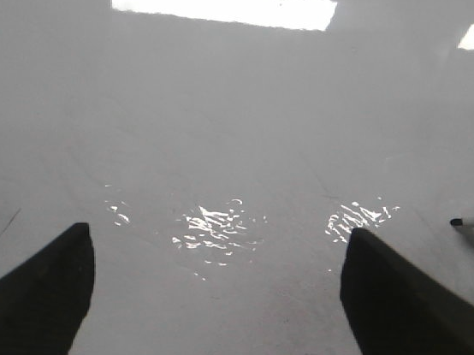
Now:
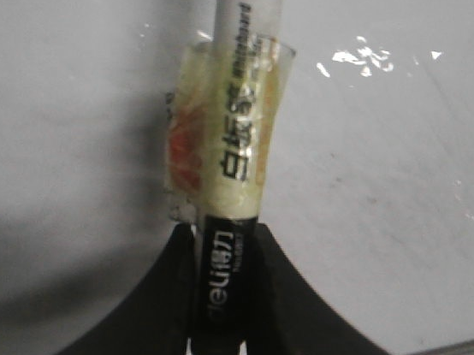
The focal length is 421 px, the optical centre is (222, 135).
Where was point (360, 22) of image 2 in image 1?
[378, 193]
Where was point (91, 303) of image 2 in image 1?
out of view
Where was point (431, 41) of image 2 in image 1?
[417, 201]
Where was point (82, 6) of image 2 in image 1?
[250, 191]
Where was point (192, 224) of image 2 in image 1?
on the gripper
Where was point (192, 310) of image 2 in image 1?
on the gripper
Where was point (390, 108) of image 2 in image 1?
[403, 238]
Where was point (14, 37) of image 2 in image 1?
[222, 207]
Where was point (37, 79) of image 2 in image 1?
[229, 227]
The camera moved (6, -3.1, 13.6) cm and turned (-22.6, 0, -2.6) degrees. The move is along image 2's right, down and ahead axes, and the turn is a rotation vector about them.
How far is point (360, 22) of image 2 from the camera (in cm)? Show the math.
Match in image 1: (378, 193)
Lens distortion: small
With the camera's turn undone = (378, 193) rotated by (22.6, 0, 2.6) degrees = (382, 32)
Shift in x = 382 − 360 = 22 px
Pixels from centre = 382 − 222 = 160 px
Depth = (focal length × move right − pixels from centre × move ahead) / shift = (421 × 6 − 160 × 13.6) / 22 = (2526 − 2176) / 22 = 350 / 22 = 15.9 cm
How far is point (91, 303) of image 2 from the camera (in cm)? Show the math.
Match in image 1: out of view, so can't triangulate
Depth by eye ≈ 15.4 cm
